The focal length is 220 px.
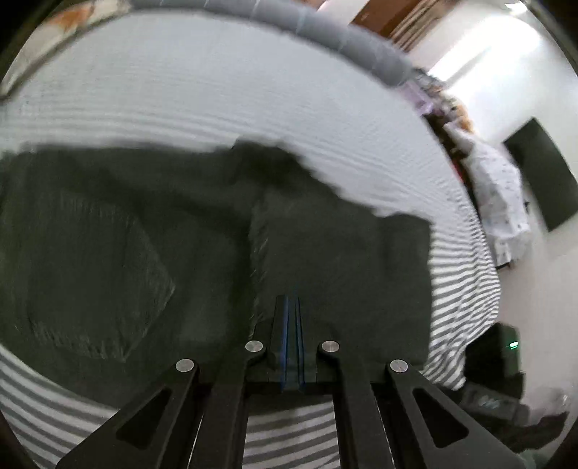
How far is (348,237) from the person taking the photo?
22.2 centimetres

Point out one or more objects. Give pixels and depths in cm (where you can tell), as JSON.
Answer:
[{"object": "striped bed sheet", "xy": [466, 289], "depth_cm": 36.4}, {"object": "grey bolster", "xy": [361, 43]}]

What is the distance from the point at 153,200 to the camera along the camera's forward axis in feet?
0.48

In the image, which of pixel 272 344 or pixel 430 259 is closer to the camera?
pixel 272 344

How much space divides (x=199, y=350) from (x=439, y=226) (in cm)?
47.0

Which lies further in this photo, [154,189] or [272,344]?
[154,189]

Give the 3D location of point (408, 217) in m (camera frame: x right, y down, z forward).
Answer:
(0.180, -0.040, 0.305)

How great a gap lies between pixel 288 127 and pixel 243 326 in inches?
10.05

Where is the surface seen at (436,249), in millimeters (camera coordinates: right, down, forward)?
(268, 10, 343)

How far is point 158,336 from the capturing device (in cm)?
12.2

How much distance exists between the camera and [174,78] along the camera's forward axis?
0.720ft

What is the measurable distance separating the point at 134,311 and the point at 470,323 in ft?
1.82

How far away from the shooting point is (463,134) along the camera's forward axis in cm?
125.0

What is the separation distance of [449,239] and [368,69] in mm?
864

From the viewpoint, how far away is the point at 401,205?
33.2 centimetres

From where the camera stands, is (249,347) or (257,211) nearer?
(249,347)

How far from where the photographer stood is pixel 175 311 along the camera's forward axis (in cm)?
13.4

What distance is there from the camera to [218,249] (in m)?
0.16
